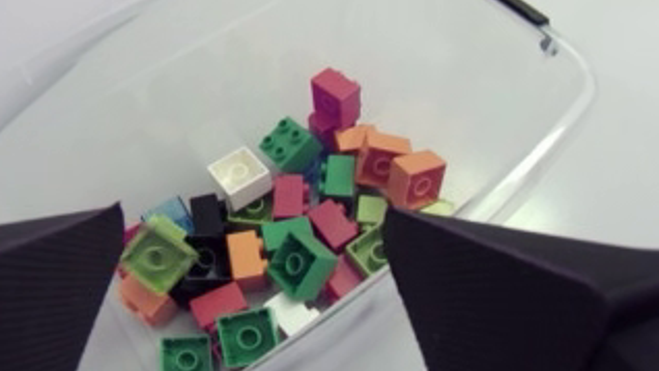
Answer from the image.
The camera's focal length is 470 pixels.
The camera's distance to the spot at pixel column 328, row 23 comes out to 0.294 metres.
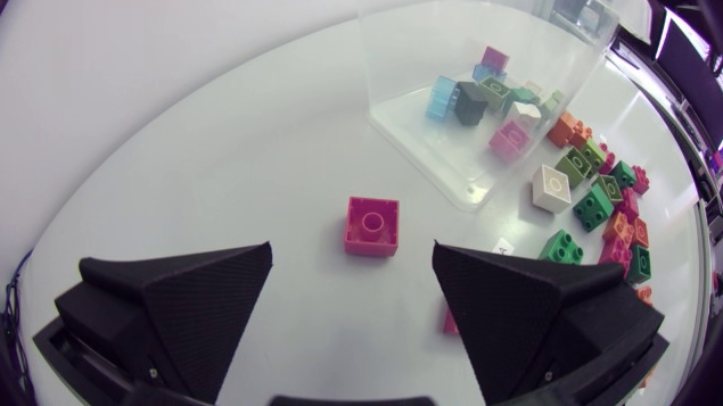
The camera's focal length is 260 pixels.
The camera's distance to the spot at pixel column 457, row 213 comes out to 0.185 metres.
